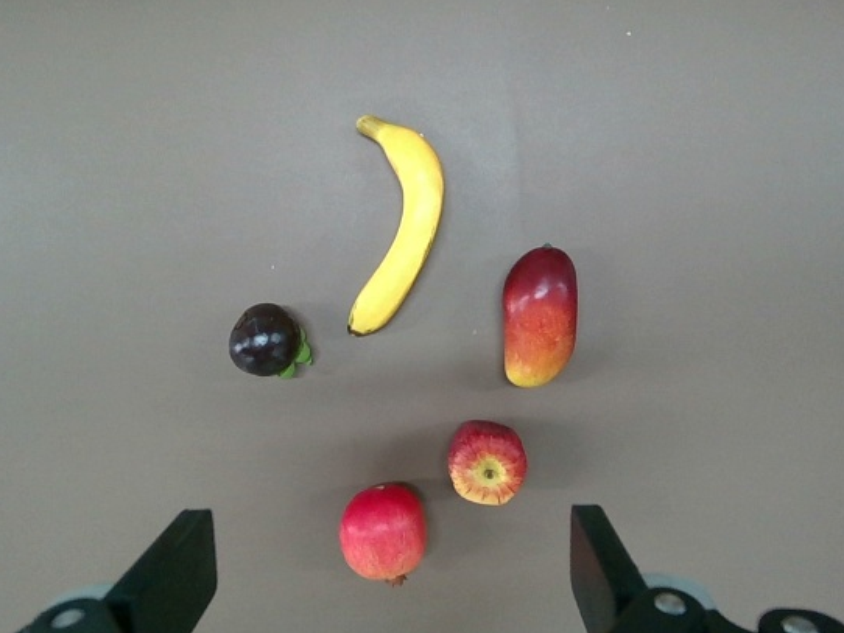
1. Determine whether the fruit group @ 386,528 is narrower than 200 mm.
yes
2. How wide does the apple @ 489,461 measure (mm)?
66 mm
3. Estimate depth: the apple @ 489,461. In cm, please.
49.9 cm
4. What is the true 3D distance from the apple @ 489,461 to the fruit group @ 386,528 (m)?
0.103 m
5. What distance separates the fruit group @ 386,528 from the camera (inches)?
19.8 in
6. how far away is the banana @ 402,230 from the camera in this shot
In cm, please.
50.9 cm
